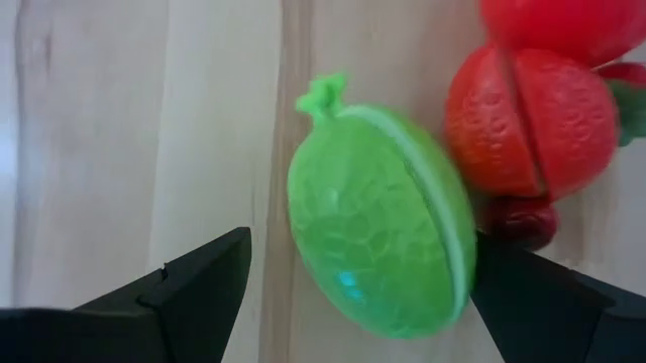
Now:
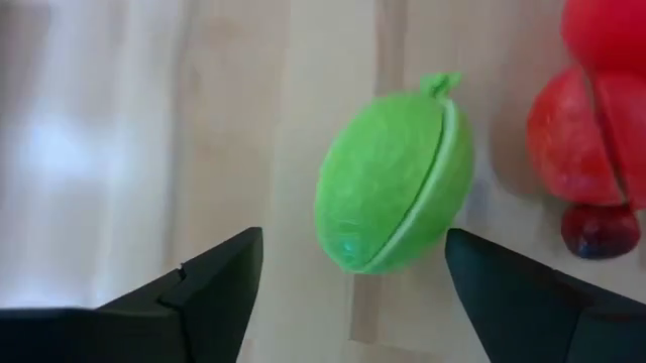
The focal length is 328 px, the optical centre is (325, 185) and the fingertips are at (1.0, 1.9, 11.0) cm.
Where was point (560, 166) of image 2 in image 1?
[480, 154]
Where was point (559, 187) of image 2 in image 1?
[480, 177]
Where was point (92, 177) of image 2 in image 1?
out of view
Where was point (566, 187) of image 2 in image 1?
[487, 177]
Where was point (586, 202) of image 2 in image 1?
[507, 193]
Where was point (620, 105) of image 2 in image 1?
[537, 86]
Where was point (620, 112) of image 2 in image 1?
[537, 93]
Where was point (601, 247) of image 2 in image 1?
[525, 241]
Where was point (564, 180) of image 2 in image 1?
[484, 170]
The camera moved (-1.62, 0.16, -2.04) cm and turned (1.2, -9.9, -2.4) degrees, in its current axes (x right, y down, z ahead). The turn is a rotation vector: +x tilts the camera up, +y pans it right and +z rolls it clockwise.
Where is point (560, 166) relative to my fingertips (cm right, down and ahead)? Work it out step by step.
Same point in image 1: (480, 154)
Lens distortion: small
Without the rotation = (480, 154) rotated by (-1.2, 9.9, 2.4) degrees = (557, 166)
Parallax in x = 557 − 560 = -3 px, too small to triangulate
Depth by eye ≈ 10.5 cm
Right of the camera = (x − centre x) × depth / focal length = (560 − 325) × 10.5 / 328 = 7.5 cm
Down from the camera = (y − centre y) × depth / focal length = (166 − 185) × 10.5 / 328 = -0.6 cm
From the fingertips = (right, down, depth) − fingertips = (7.5, -0.6, 10.5) − (1.0, 1.9, 11.0) = (6.5, -2.5, -0.5) cm
Between the fingers? no
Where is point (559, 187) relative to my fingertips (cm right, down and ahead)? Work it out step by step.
Same point in image 1: (480, 177)
Lens distortion: small
Without the rotation = (480, 177) rotated by (-1.2, 9.9, 2.4) degrees = (556, 192)
Parallax in y = 192 − 187 = 5 px, too small to triangulate
Depth by eye ≈ 10.9 cm
Right of the camera = (x − centre x) × depth / focal length = (559 − 325) × 10.9 / 328 = 7.8 cm
Down from the camera = (y − centre y) × depth / focal length = (187 − 185) × 10.9 / 328 = 0.1 cm
From the fingertips = (right, down, depth) − fingertips = (7.8, 0.1, 10.9) − (1.0, 1.9, 11.0) = (6.8, -1.8, -0.1) cm
Between the fingers? no
